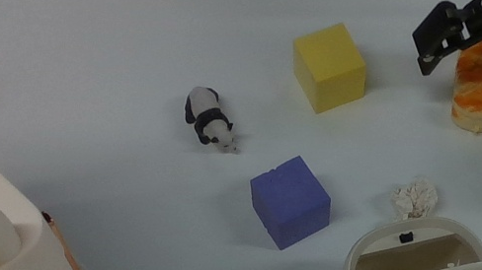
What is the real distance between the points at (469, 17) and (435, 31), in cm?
3.5
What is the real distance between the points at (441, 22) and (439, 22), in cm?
0.2
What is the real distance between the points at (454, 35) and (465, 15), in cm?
3.6
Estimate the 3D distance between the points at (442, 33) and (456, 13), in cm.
2.2
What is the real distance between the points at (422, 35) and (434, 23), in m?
0.03
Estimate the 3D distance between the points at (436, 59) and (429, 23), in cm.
5.1
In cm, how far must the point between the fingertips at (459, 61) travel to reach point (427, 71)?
5.0
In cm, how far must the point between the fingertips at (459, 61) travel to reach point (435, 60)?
5.8
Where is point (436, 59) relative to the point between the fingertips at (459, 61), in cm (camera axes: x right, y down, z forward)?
-3.1, 0.9, -5.0
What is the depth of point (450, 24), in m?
0.82
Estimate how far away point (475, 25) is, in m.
0.84
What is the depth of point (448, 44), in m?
0.87
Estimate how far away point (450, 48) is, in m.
0.87
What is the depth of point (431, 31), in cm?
84.7
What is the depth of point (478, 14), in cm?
83.0
